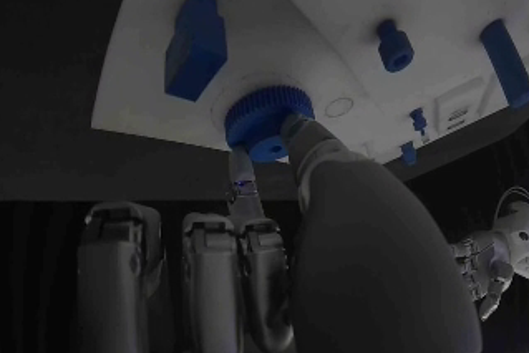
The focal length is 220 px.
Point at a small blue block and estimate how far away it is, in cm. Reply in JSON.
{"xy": [198, 48], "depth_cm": 5.5}
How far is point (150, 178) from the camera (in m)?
0.187
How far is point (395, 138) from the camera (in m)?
0.268
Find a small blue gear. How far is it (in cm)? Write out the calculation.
Location: (256, 120)
Edges: (245, 149), (292, 86)
Apparent size = √((292 − 245)² + (149 − 86)²) = 79 px
Actual size ≈ 4.5 cm
Distance from the camera = focal length × actual size ÷ apparent size = 220 × 4.5 ÷ 79 = 12.5 cm
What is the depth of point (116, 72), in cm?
7.4
